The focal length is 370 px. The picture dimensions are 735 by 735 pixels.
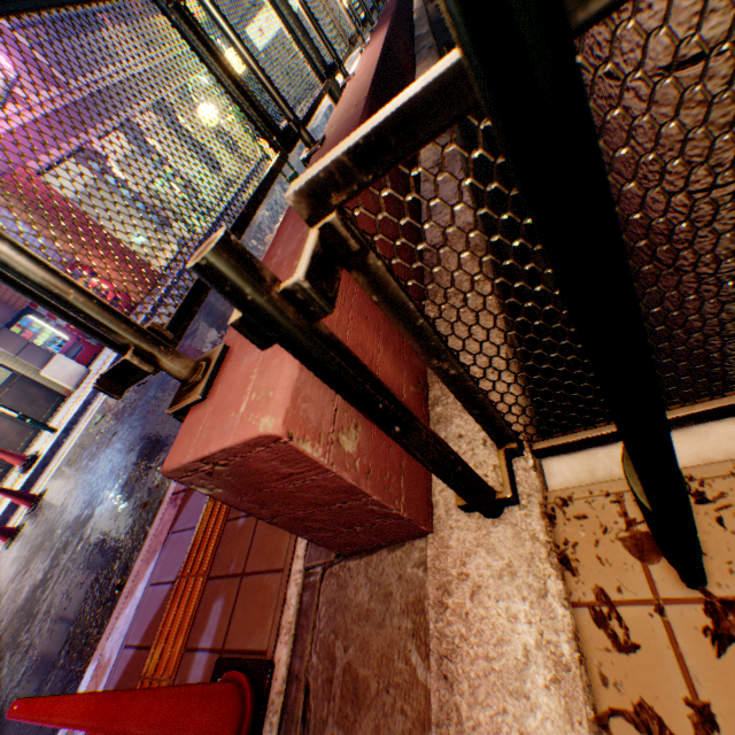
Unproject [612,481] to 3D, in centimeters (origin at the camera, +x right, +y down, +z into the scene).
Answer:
(74, 35, 111)

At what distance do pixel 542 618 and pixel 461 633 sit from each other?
24cm

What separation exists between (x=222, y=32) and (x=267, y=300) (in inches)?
108

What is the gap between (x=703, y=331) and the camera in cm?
171

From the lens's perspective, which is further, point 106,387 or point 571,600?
point 106,387

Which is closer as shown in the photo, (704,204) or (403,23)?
(704,204)

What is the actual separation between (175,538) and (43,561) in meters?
3.50

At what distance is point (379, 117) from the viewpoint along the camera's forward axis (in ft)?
1.96

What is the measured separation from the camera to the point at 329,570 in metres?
1.66

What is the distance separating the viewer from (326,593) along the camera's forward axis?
160 centimetres

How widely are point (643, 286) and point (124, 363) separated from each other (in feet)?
7.69

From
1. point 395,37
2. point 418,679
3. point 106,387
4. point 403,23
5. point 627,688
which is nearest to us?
point 627,688

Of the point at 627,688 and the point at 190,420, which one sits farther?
the point at 190,420

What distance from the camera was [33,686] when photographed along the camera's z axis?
3092mm

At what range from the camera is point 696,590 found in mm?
880

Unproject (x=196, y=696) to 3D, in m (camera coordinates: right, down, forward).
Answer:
(-0.67, 1.30, 1.45)

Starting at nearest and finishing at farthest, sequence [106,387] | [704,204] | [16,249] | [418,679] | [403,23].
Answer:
1. [16,249]
2. [418,679]
3. [106,387]
4. [704,204]
5. [403,23]

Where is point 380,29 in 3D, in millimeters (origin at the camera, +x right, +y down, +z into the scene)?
(225, -5766, 6266)

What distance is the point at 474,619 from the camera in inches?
41.9

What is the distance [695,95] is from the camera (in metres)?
1.06

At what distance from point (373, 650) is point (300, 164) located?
12.1 metres

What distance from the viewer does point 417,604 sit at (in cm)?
121

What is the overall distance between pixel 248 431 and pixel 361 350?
1.78ft
